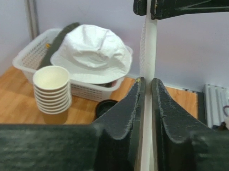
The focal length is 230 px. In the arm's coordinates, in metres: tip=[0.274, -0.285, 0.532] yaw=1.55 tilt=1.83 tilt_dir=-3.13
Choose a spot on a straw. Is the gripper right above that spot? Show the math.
Straw: at (149, 43)
Going straight down, the gripper lands at: (148, 85)
Gap right in the image ≈ -0.003 m
Gap up in the image ≈ 0.006 m
Image right, in the arm's axes = (cos(yaw), sin(yaw)) = (cos(1.55), sin(1.55)) = (0.021, 1.000)
Image up, in the arm's axes = (-sin(yaw), cos(yaw)) = (-1.000, 0.021)
Move = gap right * image right + gap up * image up = -0.003 * (0.021, 1.000) + 0.006 * (-1.000, 0.021) = (-0.006, -0.003) m
New position = tip + move = (0.274, -0.285) + (-0.006, -0.003) = (0.268, -0.288) m
Length of the move = sqrt((-0.006)^2 + (-0.003)^2) = 0.007 m
Lined up (within 0.02 m)? 0.007 < 0.02, so yes
